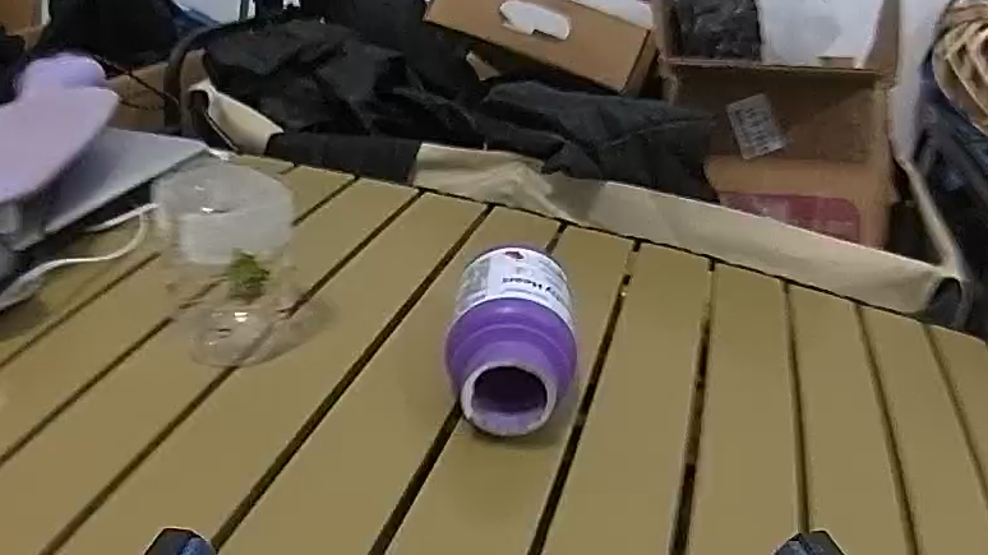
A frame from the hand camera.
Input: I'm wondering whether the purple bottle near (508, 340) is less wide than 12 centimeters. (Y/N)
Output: Y
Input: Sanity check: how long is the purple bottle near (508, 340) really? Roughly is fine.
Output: It measures roughly 10 centimeters.
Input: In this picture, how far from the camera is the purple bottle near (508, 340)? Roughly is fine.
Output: Its depth is about 34 centimeters.
